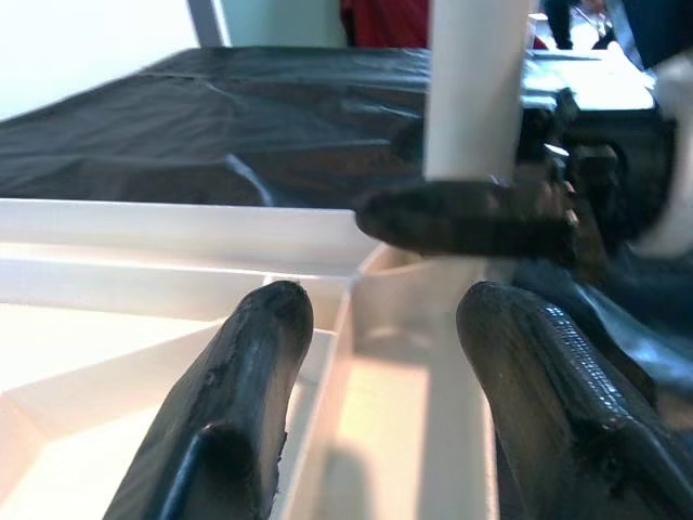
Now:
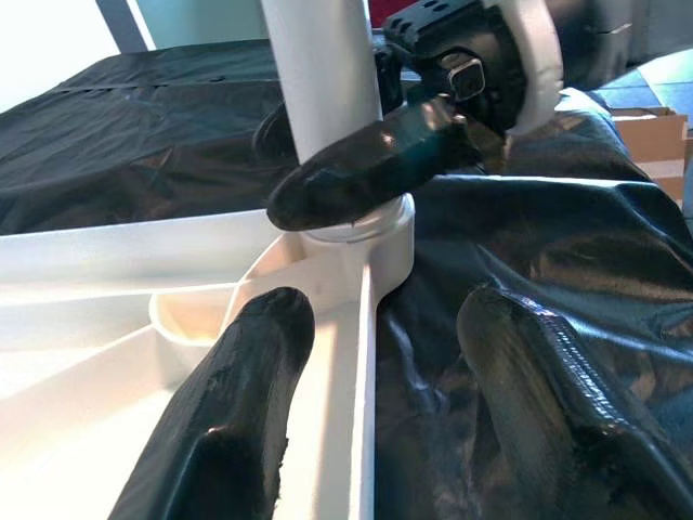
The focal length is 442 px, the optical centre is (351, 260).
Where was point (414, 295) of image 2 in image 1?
hidden
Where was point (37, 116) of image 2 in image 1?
[124, 95]
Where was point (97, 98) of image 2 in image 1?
[181, 84]
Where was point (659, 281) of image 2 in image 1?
out of view
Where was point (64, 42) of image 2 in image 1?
[152, 30]
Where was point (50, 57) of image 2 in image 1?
[138, 43]
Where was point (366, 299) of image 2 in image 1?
hidden
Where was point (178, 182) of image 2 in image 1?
[265, 171]
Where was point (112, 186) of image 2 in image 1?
[201, 167]
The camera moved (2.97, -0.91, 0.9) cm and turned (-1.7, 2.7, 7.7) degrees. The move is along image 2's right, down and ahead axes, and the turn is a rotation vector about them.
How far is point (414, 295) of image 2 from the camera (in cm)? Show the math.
In image 1: hidden, so can't triangulate
Depth by eye ≈ 18.4 cm
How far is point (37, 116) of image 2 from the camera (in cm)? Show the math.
In image 1: (124, 95)
Lens distortion: small
Without the rotation = (124, 95) rotated by (1.7, -2.7, -7.7) degrees = (72, 110)
Shift in x = 72 - 37 = 35 px
Pixels from centre = 72 - 351 = -279 px
Depth = (focal length * move right - pixels from centre * move ahead) / shift = (442 * 2.97 - (-279) * 0.9) / 35 = (1312.74 - (-251.1)) / 35 = 1563.84 / 35 = 44.7 cm
